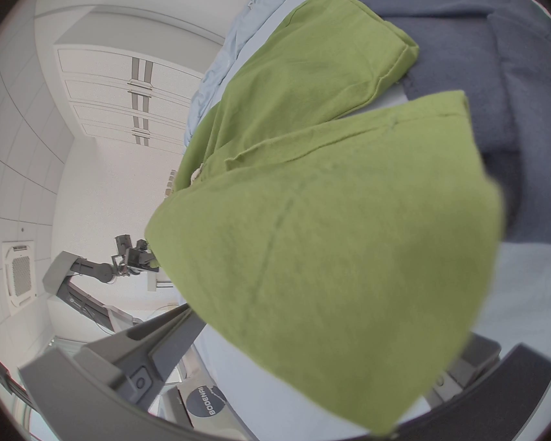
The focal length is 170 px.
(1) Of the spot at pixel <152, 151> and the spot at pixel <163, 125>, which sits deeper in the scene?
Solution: Probably the spot at pixel <152, 151>.
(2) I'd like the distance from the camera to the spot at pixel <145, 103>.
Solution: Around 1.16 metres.
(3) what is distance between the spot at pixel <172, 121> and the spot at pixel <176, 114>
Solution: It's about 0.13 metres.
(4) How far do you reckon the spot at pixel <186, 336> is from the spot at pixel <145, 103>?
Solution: I get 2.01 metres.
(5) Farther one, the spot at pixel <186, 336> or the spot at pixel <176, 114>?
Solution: It's the spot at pixel <176, 114>.
